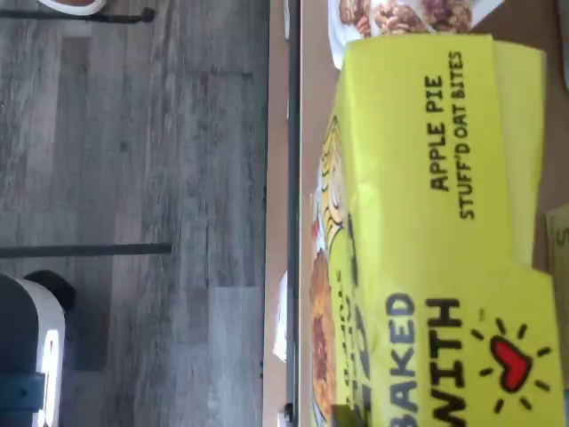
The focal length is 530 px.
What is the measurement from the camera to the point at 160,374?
3.066 feet

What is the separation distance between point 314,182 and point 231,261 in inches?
28.47

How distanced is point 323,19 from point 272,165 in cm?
66.2

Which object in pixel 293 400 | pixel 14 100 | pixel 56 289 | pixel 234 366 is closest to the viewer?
pixel 293 400

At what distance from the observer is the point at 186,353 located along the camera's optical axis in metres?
0.945

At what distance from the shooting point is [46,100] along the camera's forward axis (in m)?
1.020

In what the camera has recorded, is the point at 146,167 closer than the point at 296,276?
No

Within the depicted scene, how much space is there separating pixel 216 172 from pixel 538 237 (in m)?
0.794

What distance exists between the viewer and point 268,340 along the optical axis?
2.950 ft

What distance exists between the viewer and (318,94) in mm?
290

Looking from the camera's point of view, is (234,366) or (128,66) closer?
(234,366)

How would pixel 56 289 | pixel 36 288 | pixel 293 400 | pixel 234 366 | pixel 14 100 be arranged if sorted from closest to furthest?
pixel 293 400 → pixel 36 288 → pixel 56 289 → pixel 234 366 → pixel 14 100

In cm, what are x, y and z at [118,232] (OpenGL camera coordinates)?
(-31.6, -1.7, -97.9)

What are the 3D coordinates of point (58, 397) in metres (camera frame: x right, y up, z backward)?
(-0.294, -0.218, -0.679)

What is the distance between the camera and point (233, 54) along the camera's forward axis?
3.514ft

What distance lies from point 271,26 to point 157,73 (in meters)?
0.239

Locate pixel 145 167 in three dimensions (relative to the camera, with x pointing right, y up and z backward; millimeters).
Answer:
(-275, 104, -1008)

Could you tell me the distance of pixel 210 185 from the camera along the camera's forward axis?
1011 mm

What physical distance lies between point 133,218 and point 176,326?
213 mm

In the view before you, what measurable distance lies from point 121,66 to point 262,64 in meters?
0.274

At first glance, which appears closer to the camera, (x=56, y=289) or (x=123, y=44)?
(x=56, y=289)

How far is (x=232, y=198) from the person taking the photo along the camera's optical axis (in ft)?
3.312

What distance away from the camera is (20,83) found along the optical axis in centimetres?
102.3
